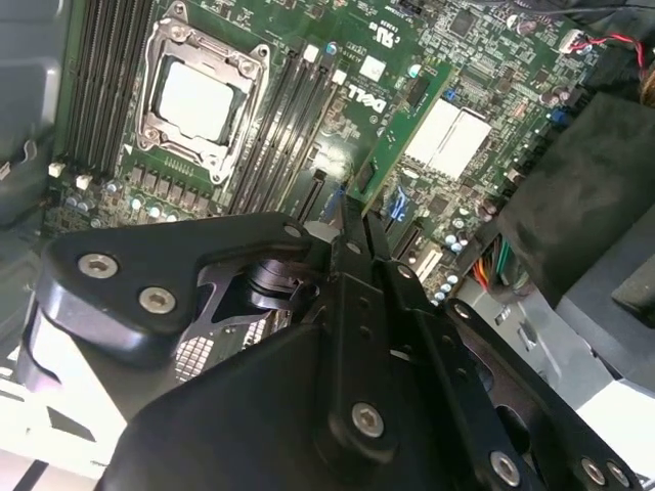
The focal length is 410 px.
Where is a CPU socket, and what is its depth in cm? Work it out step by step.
Pixel: (203, 87)
Endpoints: (169, 151), (219, 41)
Span in pixels = √((219 − 169)² + (151 − 41)²) = 121 px
Physical span ≈ 8.2 cm
Distance = focal length × physical span / span in pixels = 410 × 8.2 / 121 = 27.8 cm
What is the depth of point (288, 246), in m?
0.113
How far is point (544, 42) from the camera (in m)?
0.242
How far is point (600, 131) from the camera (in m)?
0.214
